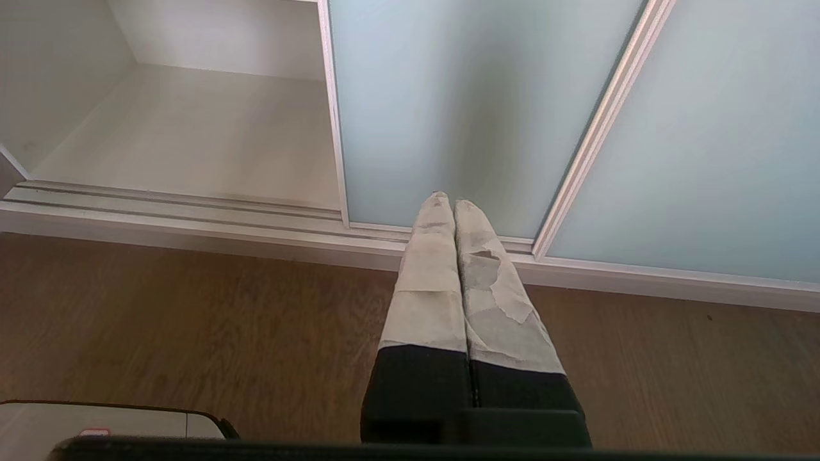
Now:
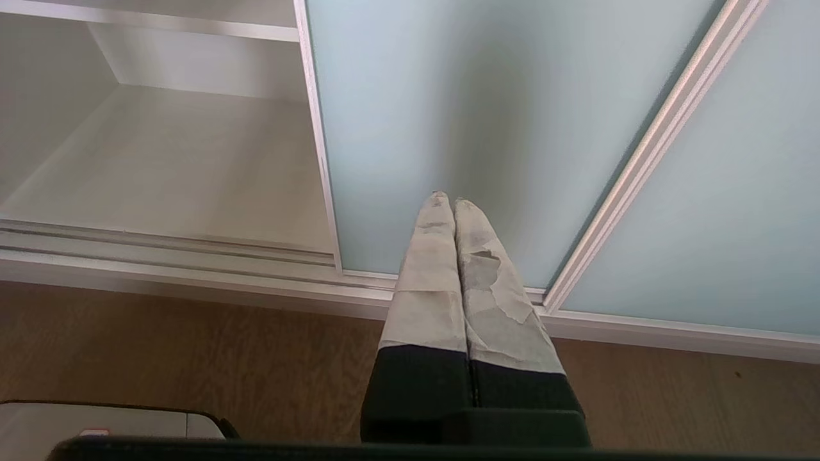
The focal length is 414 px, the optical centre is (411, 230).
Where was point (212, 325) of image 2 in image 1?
[230, 274]
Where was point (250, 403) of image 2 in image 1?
[266, 339]
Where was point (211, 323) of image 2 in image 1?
[228, 272]
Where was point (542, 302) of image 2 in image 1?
[530, 251]
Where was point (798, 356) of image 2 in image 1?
[765, 304]
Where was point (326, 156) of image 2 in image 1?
[337, 106]
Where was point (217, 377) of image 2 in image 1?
[236, 317]
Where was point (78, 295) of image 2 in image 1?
[106, 248]
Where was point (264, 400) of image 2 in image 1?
[279, 337]
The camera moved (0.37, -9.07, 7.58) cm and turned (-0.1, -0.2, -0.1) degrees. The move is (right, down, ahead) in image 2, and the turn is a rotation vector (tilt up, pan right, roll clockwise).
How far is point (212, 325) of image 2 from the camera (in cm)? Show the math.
In image 1: (230, 274)
Lens distortion: small
Without the rotation = (230, 274) rotated by (0.1, 0.2, 0.1) degrees = (232, 273)
Parallax in y = 273 - 325 = -52 px
Pixels from centre = 273 - 230 = 43 px
Depth = (focal length · move down - pixels from centre · move ahead) / parallax = (414 · (-9.07) - 43 · 7.58) / (-52) = (-3754.98 - 325.94) / (-52) = -4080.92 / (-52) = 78.5 cm
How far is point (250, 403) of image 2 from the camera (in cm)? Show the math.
In image 1: (266, 339)
Lens distortion: small
Without the rotation = (266, 339) rotated by (0.1, 0.2, 0.1) degrees = (267, 338)
Parallax in y = 338 - 403 = -65 px
Pixels from centre = 338 - 230 = 108 px
Depth = (focal length · move down - pixels from centre · move ahead) / parallax = (414 · (-9.07) - 108 · 7.58) / (-65) = (-3754.98 - 818.64) / (-65) = -4573.62 / (-65) = 70.4 cm
